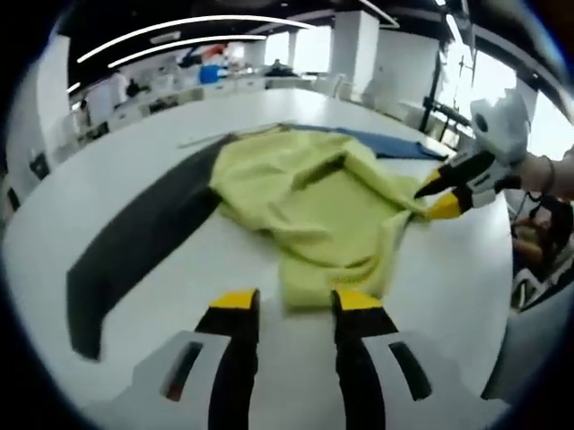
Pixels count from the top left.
[INFO] estimated depth of the point at [395, 112]: 3646 millimetres
[INFO] range the point at [186, 73] to the point at [401, 145]: 2255 millimetres
[INFO] farther from camera (the point at [186, 73] vs the point at [363, 324]): the point at [186, 73]
[INFO] the point at [299, 247] depth: 154 millimetres
[INFO] the point at [308, 208] range from camera: 195 millimetres
[INFO] the point at [286, 270] or the point at [401, 145] farther away: the point at [401, 145]
[INFO] distance from the point at [395, 112] to the point at [363, 324]: 4922 millimetres
